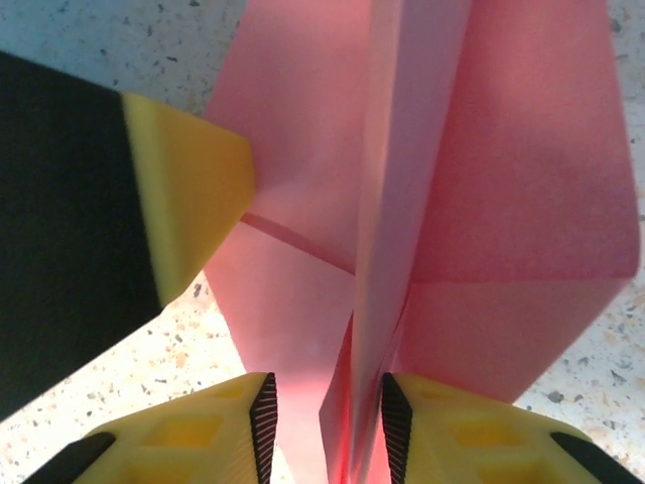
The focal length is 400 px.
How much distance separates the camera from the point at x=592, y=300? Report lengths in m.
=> Approximately 0.096 m.
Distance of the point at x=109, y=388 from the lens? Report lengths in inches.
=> Close to 5.2 in.
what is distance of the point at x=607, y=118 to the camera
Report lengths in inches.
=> About 3.4 in from the camera.
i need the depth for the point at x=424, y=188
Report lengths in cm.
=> Around 9.8 cm.
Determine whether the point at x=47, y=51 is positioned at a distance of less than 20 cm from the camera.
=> yep
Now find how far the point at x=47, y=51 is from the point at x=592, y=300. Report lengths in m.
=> Best guess: 0.162 m.
